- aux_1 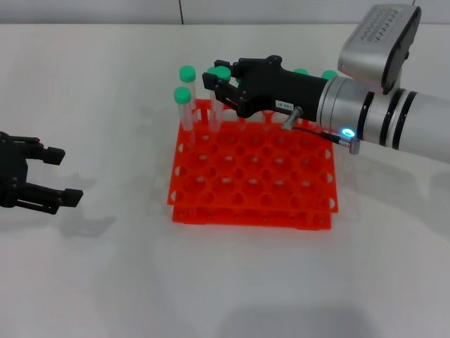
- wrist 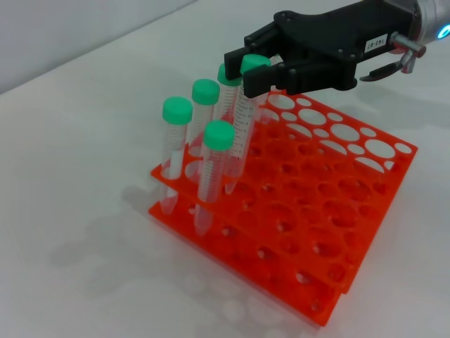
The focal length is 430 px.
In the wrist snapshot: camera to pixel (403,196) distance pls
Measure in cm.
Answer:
around 43.4 centimetres
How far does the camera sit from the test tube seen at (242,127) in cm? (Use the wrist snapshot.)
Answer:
around 33.6 centimetres
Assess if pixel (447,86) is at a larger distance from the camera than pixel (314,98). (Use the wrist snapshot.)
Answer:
yes
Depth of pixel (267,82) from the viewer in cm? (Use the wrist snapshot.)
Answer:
around 29.7 centimetres
